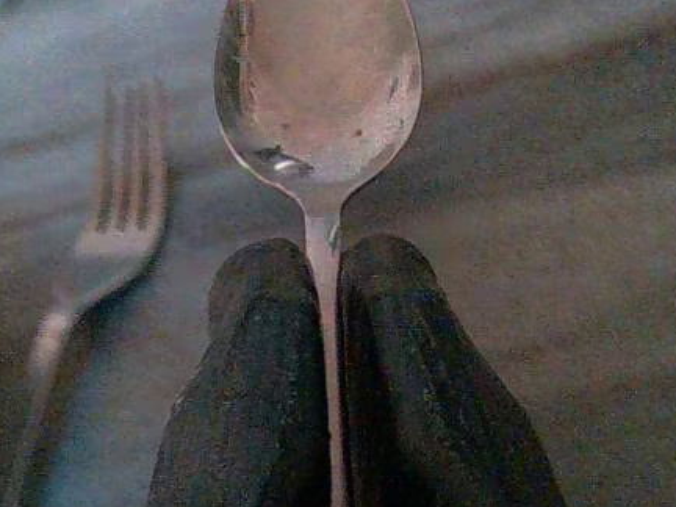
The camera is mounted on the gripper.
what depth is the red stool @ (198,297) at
not in frame
Give me the range from the camera to the metal spoon @ (316,50).
12.4 cm
